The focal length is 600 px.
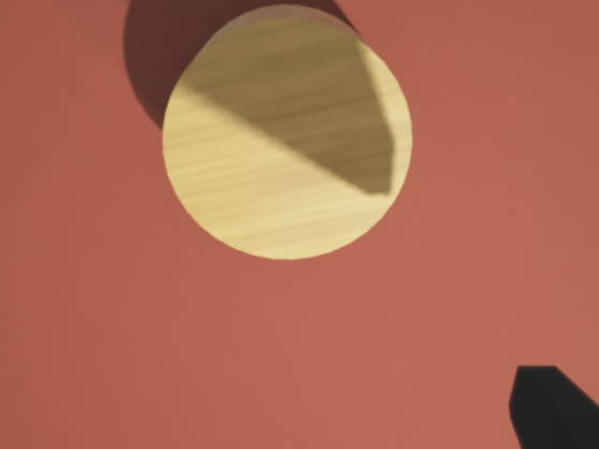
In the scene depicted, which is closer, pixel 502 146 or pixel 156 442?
pixel 502 146

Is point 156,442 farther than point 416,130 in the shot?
Yes

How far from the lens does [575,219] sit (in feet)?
0.478

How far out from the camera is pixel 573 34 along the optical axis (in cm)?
12.8

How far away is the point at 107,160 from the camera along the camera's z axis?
0.136 metres

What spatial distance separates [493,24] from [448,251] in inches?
2.11

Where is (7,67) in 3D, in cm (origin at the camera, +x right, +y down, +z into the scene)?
(-6.3, -3.4, 12.7)

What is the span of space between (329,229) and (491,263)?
2.21 inches

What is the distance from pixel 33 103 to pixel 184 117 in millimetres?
47

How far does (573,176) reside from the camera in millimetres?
141

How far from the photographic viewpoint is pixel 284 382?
16.4 cm

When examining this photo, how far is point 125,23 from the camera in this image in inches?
4.87

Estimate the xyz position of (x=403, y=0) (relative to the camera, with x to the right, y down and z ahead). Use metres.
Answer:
(0.021, -0.046, 0.124)

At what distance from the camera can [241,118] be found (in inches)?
4.12

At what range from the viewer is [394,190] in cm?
11.1

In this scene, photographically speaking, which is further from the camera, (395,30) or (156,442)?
(156,442)

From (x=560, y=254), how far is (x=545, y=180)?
0.83 inches

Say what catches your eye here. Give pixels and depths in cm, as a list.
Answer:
- cylinder [287,134]: 10.6 cm
